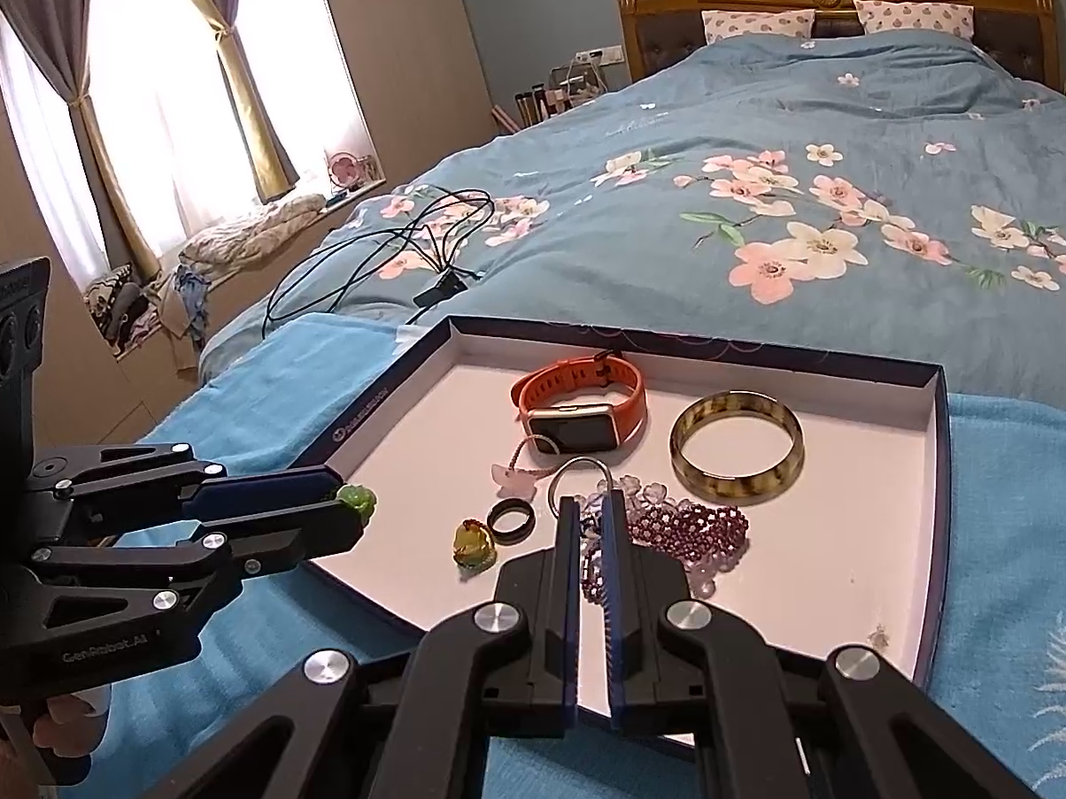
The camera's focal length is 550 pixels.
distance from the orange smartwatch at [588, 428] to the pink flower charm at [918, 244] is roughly 48 centimeters
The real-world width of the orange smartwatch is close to 6 centimeters.
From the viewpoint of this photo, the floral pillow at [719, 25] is 170 centimeters away.
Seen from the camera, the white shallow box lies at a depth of 19 centimeters.
